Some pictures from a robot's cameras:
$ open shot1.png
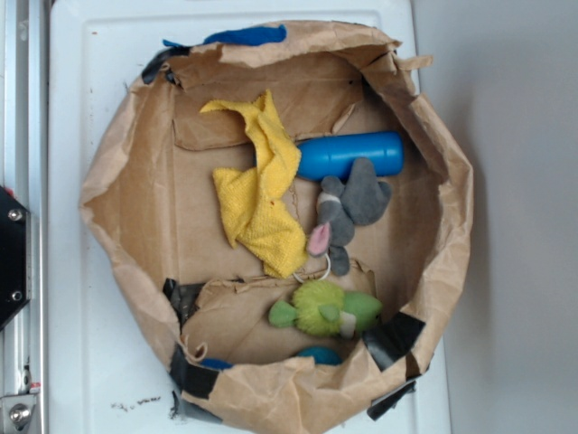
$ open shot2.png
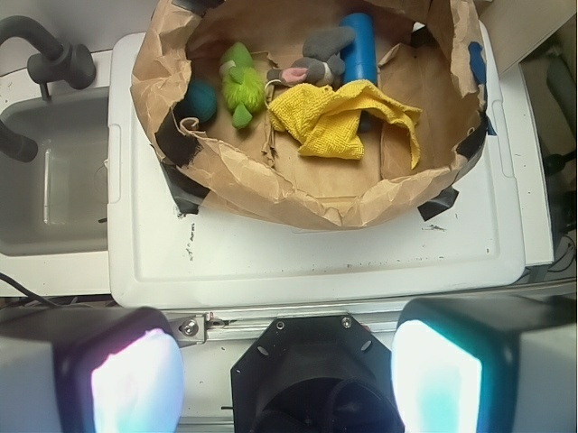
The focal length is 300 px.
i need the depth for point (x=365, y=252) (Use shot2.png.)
279mm

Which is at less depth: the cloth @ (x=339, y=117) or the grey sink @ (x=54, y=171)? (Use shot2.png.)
the cloth

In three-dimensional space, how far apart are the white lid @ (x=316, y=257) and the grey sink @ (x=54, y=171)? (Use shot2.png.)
359mm

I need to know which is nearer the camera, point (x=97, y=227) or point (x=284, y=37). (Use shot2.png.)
point (x=284, y=37)

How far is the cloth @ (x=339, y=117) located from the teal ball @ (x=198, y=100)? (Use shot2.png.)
124mm

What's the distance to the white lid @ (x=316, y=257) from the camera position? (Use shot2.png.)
281mm

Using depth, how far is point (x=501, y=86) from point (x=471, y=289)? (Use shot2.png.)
216mm

